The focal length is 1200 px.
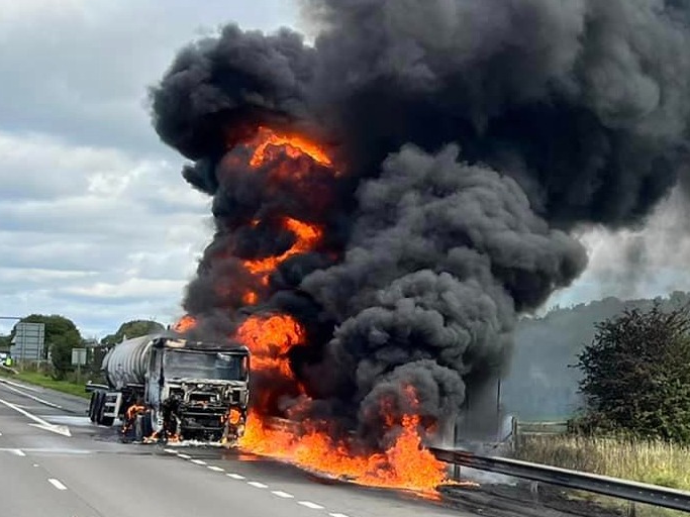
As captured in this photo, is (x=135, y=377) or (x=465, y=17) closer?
(x=465, y=17)

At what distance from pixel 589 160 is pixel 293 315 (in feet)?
29.1

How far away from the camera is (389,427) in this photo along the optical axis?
23.2m

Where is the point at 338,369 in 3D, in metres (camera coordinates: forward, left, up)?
(26.84, 0.13, -2.46)

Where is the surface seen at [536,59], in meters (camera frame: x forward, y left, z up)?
(28.53, -4.60, 4.79)

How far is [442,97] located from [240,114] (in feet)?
33.6

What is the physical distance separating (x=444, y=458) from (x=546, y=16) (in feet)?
37.3

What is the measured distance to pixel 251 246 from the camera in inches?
1394

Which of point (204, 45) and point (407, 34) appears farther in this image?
point (204, 45)

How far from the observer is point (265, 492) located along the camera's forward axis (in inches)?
756

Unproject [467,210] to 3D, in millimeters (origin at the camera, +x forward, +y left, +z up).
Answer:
(25681, -2623, 1031)

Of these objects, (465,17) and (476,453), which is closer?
(476,453)

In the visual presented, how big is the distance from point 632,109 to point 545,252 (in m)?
4.97

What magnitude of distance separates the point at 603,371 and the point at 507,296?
405 cm

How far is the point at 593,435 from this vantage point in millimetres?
27204

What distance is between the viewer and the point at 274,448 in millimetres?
30098

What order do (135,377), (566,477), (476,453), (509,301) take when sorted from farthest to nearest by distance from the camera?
1. (135,377)
2. (509,301)
3. (476,453)
4. (566,477)

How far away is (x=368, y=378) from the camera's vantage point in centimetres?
2441

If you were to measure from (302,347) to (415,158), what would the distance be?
24.7 ft

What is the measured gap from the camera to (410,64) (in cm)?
2851

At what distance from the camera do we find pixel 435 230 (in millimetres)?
26156

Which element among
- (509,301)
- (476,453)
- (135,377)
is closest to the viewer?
(476,453)

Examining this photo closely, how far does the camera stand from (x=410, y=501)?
18643 mm
